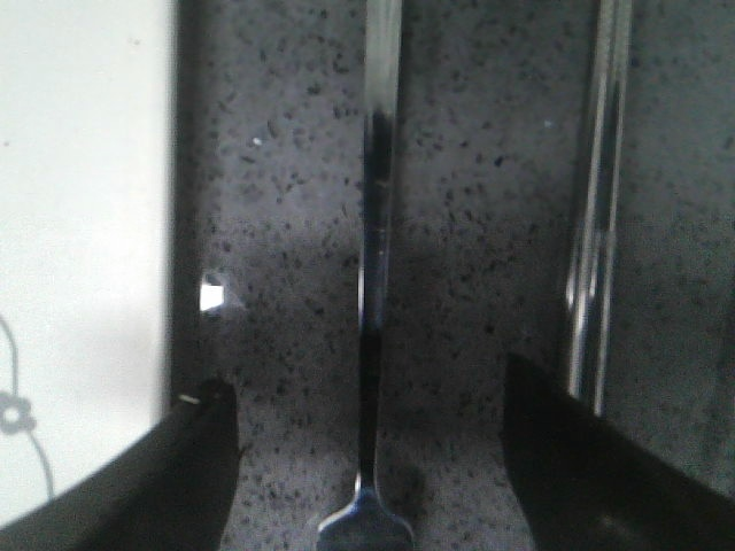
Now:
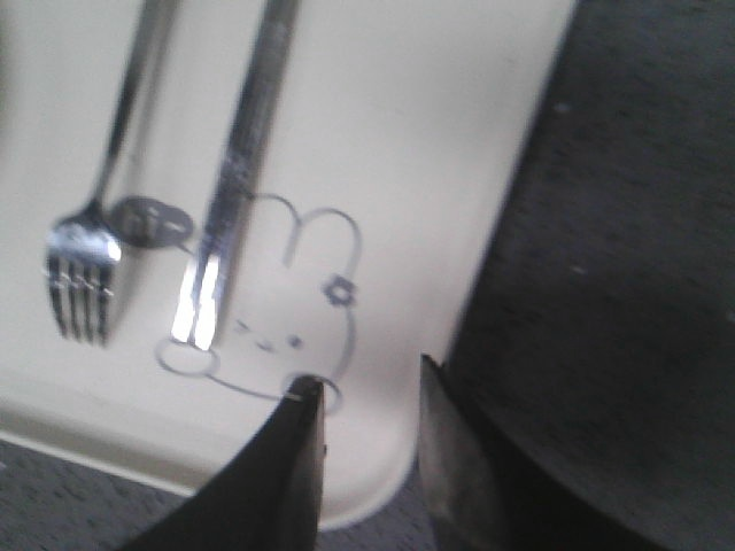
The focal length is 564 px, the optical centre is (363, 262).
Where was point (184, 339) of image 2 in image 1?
out of view
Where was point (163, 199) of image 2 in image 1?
out of view
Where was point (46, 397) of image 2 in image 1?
out of view
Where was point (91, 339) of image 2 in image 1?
out of view
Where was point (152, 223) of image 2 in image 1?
out of view
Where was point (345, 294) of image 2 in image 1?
[18, 413]
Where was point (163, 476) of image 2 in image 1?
out of view
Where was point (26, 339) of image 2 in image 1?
out of view
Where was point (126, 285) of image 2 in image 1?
out of view
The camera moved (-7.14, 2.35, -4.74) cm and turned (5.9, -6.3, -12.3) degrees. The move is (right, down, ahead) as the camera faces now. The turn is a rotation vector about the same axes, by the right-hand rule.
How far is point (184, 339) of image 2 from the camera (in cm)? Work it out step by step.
In image 1: out of view, so can't triangulate
Depth by eye ≈ 20.1 cm
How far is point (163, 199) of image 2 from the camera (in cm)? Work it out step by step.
In image 1: out of view, so can't triangulate
Depth by eye ≈ 19.9 cm
